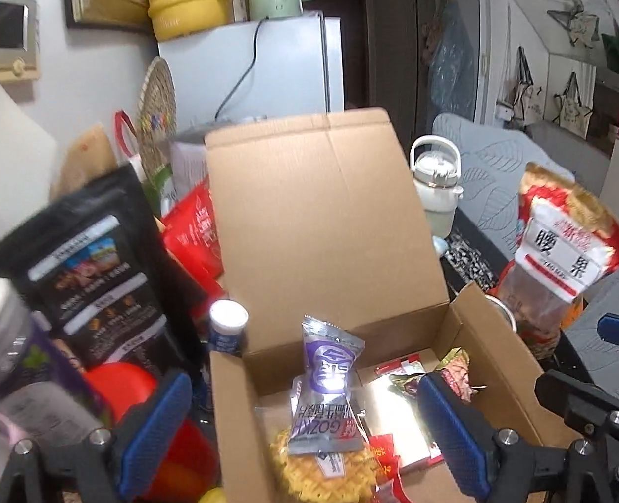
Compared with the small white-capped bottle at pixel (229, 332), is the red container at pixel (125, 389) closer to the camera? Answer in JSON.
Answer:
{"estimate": true}
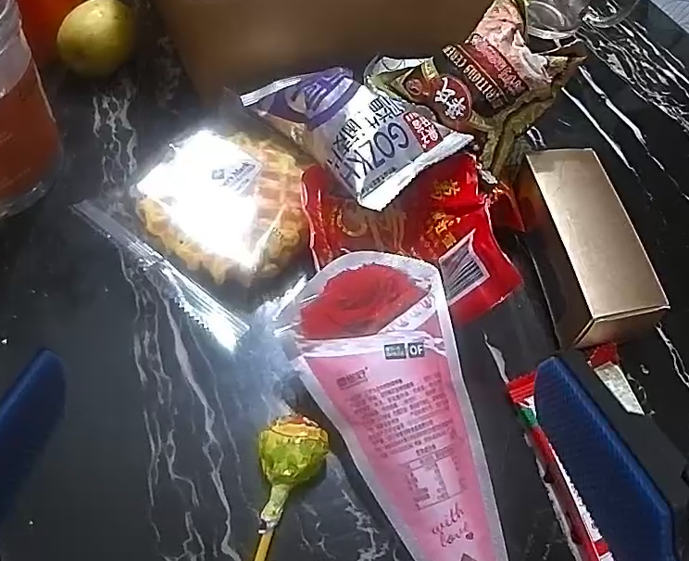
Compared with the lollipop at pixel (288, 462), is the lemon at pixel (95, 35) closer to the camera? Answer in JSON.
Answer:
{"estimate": false}
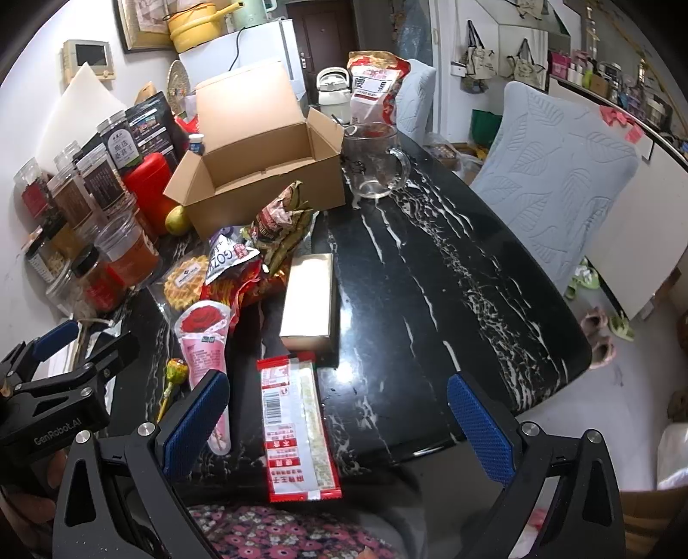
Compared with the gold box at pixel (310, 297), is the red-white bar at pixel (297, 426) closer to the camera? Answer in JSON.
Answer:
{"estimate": true}
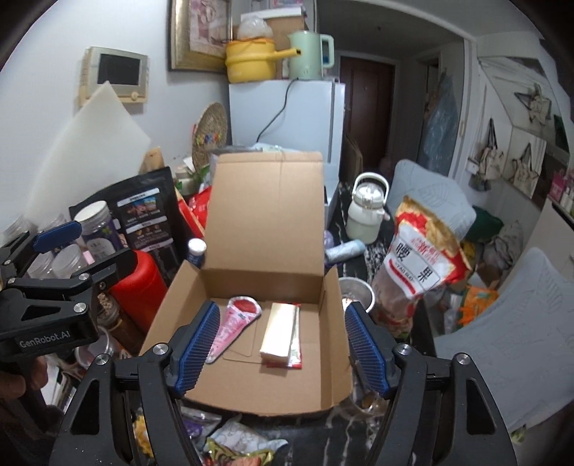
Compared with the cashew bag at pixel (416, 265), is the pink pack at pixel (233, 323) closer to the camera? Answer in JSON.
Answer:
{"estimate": false}
